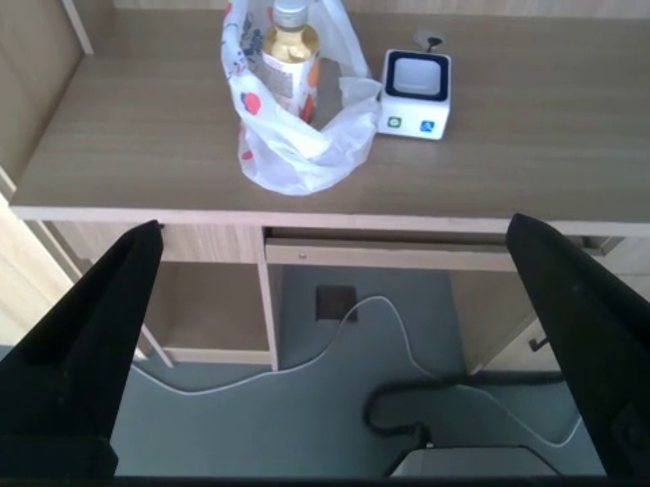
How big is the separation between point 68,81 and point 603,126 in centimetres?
81.7

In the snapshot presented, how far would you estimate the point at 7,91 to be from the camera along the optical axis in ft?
1.846

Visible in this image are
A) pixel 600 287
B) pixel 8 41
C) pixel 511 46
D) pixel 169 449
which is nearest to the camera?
pixel 600 287

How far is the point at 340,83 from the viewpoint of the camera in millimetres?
621

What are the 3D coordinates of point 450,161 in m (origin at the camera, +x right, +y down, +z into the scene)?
(0.169, -0.110, 0.624)

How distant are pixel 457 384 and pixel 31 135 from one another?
106.7 cm

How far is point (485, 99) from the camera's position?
0.708 meters

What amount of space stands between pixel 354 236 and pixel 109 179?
34.4 cm

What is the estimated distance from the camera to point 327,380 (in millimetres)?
1144

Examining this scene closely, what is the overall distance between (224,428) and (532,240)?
42.42 inches

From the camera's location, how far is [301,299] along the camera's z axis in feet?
4.187

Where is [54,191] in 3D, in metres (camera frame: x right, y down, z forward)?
(-0.347, -0.067, 0.553)

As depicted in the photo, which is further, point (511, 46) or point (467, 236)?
point (511, 46)

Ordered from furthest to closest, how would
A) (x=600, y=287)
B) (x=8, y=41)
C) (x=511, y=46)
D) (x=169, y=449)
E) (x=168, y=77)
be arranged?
(x=169, y=449), (x=511, y=46), (x=168, y=77), (x=8, y=41), (x=600, y=287)

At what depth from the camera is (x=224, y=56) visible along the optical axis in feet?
1.690

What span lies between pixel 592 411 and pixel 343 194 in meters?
0.492

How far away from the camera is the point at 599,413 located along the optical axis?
3.74 inches

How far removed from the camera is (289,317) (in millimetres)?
1242

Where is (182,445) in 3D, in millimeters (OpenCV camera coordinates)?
(-336, 479, 1027)

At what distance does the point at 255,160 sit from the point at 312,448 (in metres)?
0.767

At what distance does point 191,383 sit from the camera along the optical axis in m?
1.115

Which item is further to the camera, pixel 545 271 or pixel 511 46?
pixel 511 46

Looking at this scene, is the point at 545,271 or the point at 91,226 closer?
the point at 545,271
